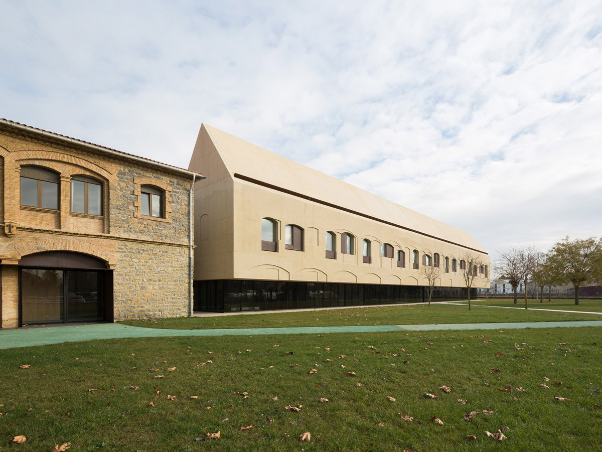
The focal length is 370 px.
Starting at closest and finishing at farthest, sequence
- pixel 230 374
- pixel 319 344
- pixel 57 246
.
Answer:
pixel 230 374 → pixel 319 344 → pixel 57 246

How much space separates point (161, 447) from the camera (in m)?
4.23

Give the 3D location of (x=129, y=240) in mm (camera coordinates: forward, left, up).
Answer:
(18500, 8701, -711)

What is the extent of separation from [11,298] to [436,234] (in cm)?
4875

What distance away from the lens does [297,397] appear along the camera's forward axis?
581 cm

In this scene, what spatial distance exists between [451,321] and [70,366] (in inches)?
624

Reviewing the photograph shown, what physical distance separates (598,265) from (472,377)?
46794 mm

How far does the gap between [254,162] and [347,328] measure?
667 inches

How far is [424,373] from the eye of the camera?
282 inches

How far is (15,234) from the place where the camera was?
15.0m

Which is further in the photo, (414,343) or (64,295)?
(64,295)

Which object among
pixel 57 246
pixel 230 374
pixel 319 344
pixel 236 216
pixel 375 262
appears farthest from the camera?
pixel 375 262

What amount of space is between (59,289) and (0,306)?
239cm

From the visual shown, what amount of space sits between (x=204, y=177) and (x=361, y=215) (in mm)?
19634

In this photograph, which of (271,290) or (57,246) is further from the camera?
(271,290)

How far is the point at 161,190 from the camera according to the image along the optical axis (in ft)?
67.1

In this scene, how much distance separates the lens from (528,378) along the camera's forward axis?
22.5 feet

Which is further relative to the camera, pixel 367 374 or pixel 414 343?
pixel 414 343

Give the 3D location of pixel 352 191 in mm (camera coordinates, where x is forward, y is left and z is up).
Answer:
(39250, -5579, 3719)

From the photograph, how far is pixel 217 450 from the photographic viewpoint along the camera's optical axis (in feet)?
13.7

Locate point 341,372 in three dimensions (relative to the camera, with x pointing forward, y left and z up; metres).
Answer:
(7.21, -0.80, -2.89)

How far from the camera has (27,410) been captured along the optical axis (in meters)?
5.16

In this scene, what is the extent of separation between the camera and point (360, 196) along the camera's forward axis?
4000 centimetres
